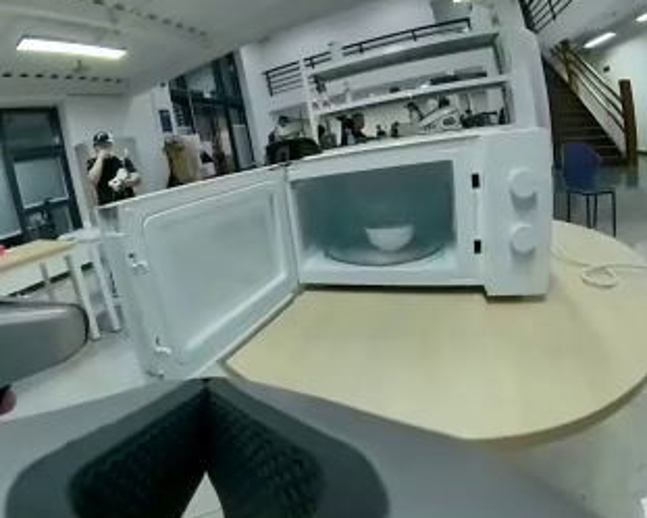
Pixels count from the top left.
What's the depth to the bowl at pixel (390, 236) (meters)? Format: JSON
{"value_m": 0.647}

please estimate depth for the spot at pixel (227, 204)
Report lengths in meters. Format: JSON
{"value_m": 0.437}

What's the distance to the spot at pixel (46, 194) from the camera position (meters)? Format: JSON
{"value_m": 3.203}

